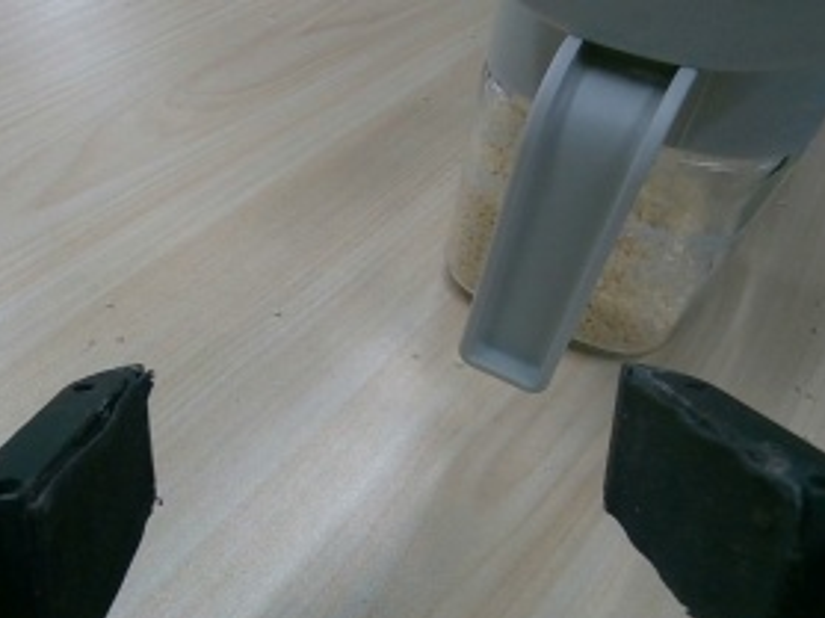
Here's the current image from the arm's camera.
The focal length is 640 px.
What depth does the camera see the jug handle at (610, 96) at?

11.2 centimetres

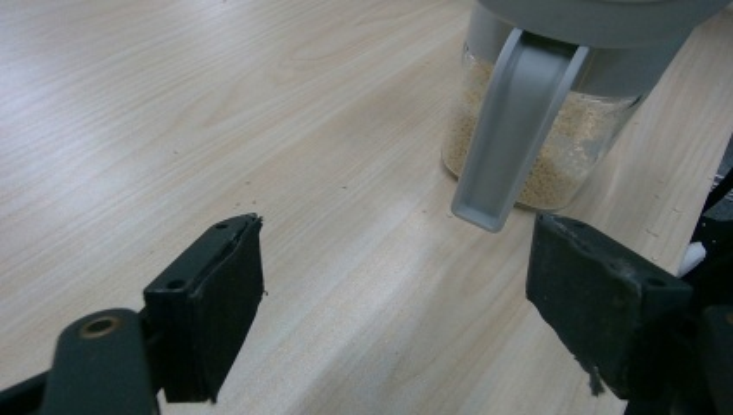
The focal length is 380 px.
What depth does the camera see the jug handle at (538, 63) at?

11.4 centimetres

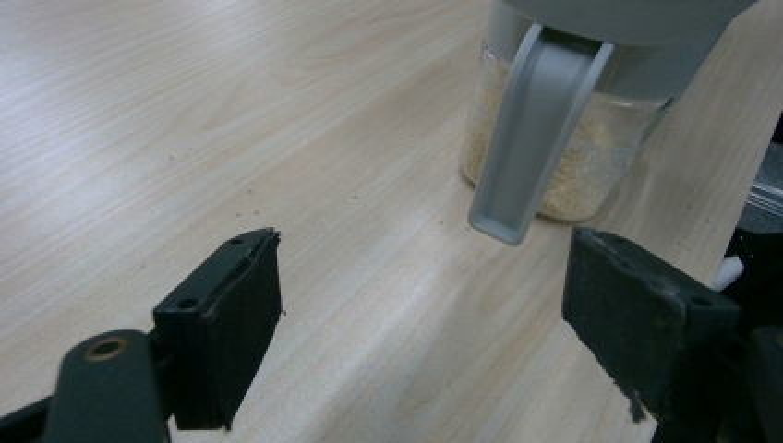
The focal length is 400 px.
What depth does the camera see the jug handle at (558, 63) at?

11.2 centimetres

